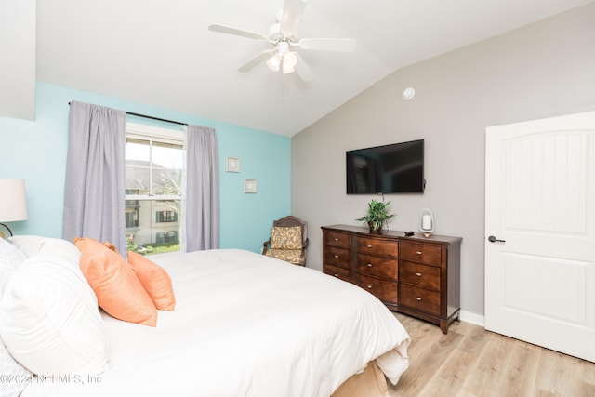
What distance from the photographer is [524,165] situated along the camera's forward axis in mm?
2383

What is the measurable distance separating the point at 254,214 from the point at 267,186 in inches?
20.9

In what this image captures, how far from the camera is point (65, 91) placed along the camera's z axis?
2682 millimetres

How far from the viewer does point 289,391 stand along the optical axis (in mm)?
1105

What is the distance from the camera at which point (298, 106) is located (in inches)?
153

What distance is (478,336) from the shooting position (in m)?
2.51

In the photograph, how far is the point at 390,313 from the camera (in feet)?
5.66

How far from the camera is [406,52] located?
3002mm

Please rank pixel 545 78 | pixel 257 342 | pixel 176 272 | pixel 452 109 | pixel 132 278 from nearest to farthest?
1. pixel 257 342
2. pixel 132 278
3. pixel 176 272
4. pixel 545 78
5. pixel 452 109

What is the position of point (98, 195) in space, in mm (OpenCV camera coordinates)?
(-2113, -30, 2781)

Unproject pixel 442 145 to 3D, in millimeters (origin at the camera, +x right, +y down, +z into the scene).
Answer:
(1654, -606, 3004)

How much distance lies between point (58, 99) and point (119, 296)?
8.45 ft

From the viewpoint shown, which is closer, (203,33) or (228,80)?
(203,33)

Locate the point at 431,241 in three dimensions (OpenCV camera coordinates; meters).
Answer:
(1.34, 0.43, 2.61)

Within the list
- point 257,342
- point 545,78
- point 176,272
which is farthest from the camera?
point 545,78

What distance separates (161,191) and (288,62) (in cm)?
235

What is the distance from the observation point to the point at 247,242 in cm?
422

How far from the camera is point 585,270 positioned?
2.13 meters

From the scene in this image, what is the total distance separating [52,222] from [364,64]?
3.83 metres

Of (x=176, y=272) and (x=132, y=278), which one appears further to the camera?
(x=176, y=272)

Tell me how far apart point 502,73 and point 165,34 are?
10.7 ft

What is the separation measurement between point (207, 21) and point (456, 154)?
285cm

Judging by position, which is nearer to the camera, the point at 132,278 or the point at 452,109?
the point at 132,278
